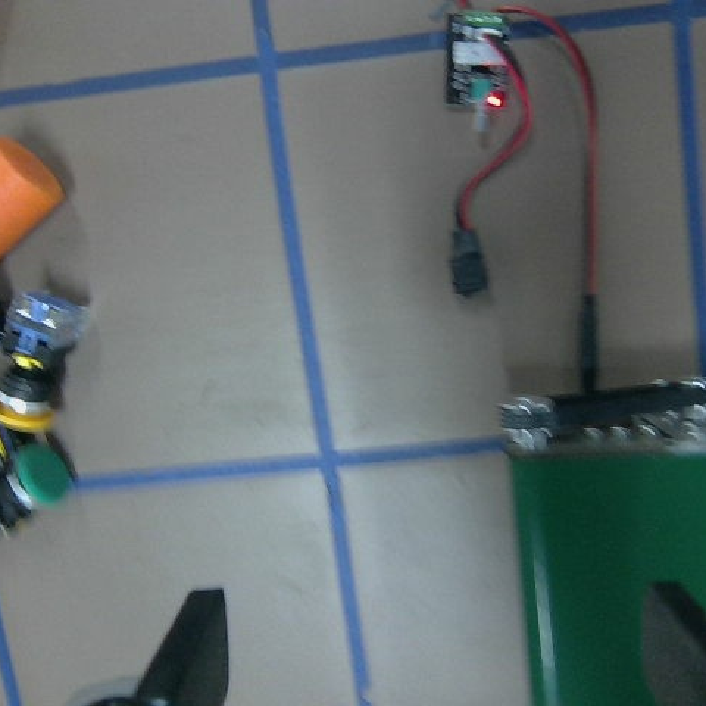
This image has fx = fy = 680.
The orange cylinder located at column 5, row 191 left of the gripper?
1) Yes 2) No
1
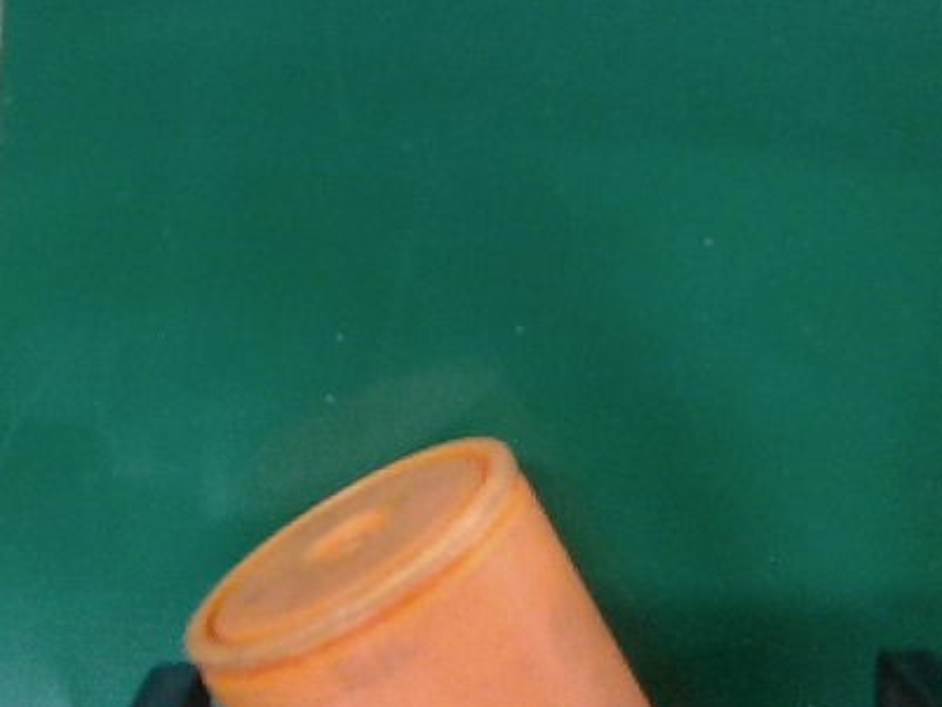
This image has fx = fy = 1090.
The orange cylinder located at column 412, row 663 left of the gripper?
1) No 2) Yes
2
